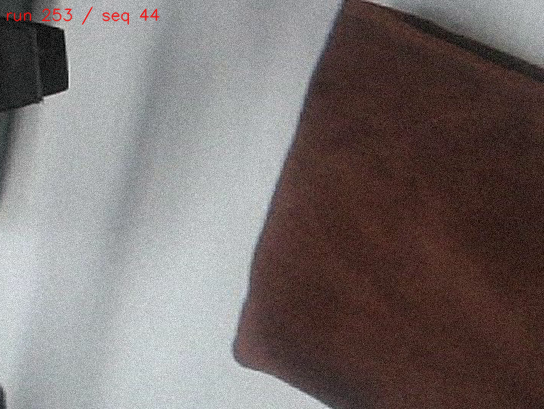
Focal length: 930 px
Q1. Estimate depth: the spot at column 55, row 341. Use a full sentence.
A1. The z-distance from the camera to the spot at column 55, row 341 is 401 millimeters.

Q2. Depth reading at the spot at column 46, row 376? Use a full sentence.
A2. The photo places the spot at column 46, row 376 at a depth of 405 millimeters.

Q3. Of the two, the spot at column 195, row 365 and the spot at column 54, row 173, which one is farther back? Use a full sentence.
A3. Checking the spot at column 195, row 365 against the spot at column 54, row 173, the farther from the camera turns out to be the spot at column 54, row 173.

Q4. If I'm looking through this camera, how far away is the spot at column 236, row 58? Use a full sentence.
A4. Measured from the camera, the spot at column 236, row 58 is 312 millimeters away.

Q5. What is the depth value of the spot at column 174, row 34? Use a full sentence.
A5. Looking through the camera, the spot at column 174, row 34 is about 336 millimeters away.

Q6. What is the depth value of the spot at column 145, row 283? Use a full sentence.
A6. The distance between the lens and the spot at column 145, row 283 is 353 millimeters.

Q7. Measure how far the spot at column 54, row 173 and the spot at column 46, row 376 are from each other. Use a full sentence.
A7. The segment joining the spot at column 54, row 173 and the spot at column 46, row 376 has a length of 89 millimeters.

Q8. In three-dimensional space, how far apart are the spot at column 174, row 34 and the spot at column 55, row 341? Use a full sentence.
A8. The actual distance between the spot at column 174, row 34 and the spot at column 55, row 341 is close to 148 millimeters.

